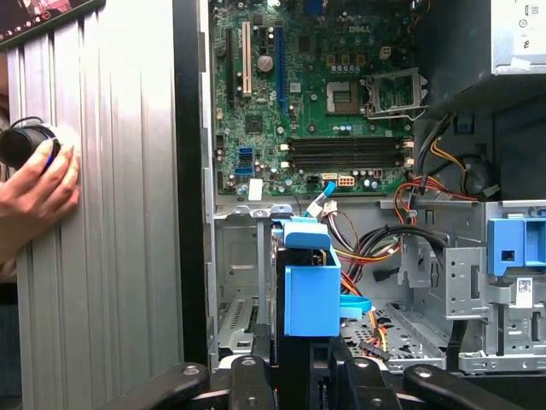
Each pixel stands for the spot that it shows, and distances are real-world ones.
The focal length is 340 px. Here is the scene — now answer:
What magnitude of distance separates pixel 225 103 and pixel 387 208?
244mm

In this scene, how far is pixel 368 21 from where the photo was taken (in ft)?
1.340

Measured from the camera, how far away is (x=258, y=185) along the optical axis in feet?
1.187

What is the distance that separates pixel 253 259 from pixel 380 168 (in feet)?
0.641

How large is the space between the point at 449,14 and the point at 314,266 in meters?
0.343

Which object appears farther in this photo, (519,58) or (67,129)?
(67,129)

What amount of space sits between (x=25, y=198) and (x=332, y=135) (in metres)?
0.367

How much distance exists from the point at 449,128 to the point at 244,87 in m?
0.262

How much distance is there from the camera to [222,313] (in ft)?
1.301

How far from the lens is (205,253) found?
0.875ft

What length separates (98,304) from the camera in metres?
0.444

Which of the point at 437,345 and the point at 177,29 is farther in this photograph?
the point at 437,345

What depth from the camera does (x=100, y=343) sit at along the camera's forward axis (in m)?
0.446

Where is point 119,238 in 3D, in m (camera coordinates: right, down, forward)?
(-0.203, 0.038, 0.442)

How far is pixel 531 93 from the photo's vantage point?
329mm

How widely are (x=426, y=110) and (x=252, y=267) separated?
28.5 cm

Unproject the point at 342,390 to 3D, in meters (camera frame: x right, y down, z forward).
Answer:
(0.022, 0.058, 0.107)

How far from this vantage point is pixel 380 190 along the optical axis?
420mm

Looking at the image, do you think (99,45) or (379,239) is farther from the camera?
(99,45)

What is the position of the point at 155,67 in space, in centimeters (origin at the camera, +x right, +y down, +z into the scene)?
(-15.3, -18.5, 43.5)

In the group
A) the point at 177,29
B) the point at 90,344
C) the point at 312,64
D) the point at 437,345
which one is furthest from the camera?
the point at 90,344

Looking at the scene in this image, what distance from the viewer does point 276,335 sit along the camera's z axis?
12.8cm

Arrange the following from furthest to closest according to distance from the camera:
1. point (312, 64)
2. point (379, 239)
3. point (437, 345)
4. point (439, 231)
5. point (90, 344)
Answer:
point (90, 344) > point (312, 64) > point (379, 239) > point (439, 231) > point (437, 345)
